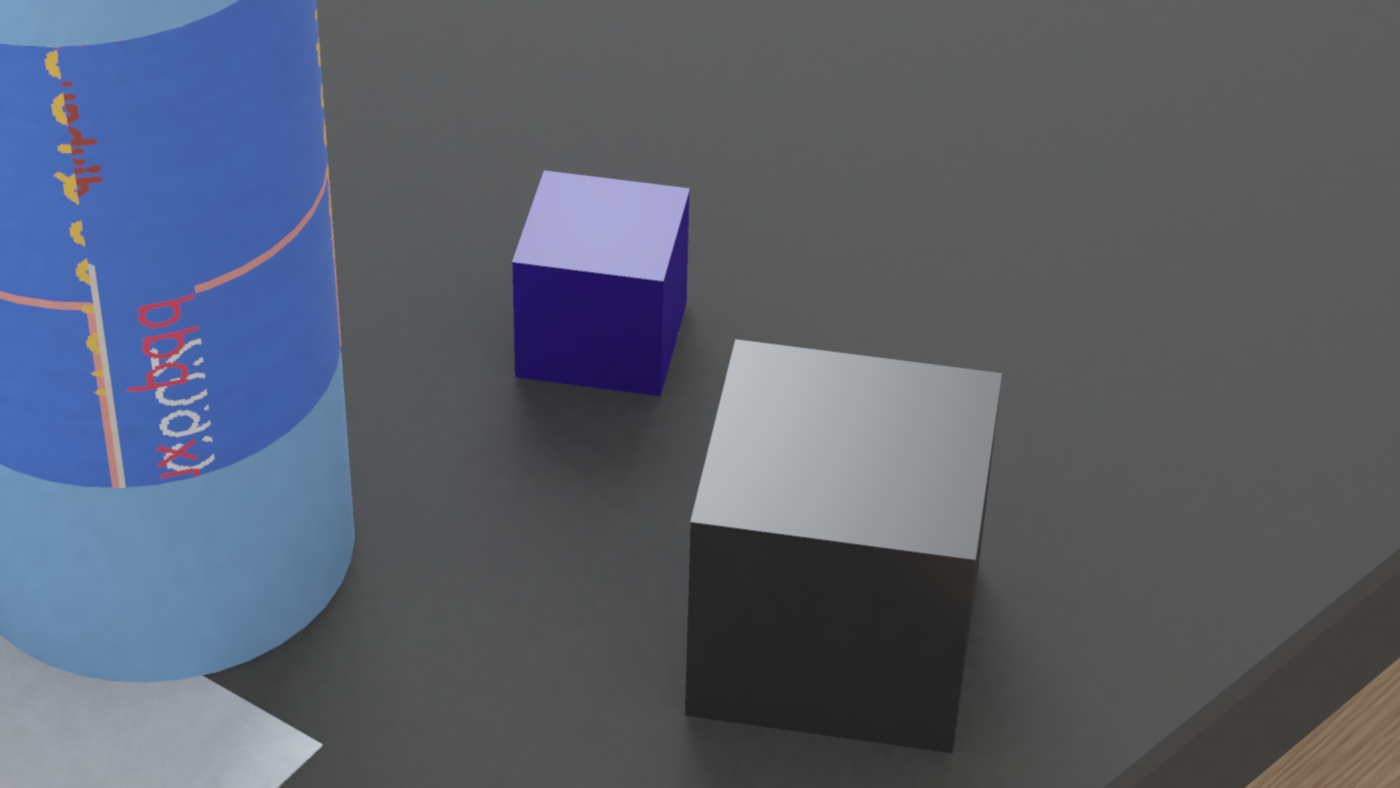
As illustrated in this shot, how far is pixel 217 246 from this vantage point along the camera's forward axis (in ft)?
1.314

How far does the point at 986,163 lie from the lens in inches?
21.65

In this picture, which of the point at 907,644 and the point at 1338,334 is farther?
the point at 1338,334

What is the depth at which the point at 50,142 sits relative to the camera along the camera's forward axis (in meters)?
0.382

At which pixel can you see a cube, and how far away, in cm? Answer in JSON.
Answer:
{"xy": [839, 545], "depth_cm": 41.8}

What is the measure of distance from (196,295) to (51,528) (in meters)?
0.048

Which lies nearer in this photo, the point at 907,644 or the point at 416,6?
the point at 907,644

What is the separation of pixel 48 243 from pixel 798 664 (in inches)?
4.85

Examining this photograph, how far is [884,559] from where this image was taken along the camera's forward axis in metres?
0.418

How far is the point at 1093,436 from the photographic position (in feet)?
1.623

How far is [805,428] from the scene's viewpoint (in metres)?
0.435

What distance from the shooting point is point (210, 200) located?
15.56 inches

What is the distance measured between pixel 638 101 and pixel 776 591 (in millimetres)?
161

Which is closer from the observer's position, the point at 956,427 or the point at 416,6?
the point at 956,427

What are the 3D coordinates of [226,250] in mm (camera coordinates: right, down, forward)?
(-63, -19, 402)

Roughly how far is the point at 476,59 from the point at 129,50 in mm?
200

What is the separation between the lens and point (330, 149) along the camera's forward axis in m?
0.549

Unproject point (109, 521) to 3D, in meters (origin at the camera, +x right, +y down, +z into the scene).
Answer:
(-0.084, 0.018, 0.426)
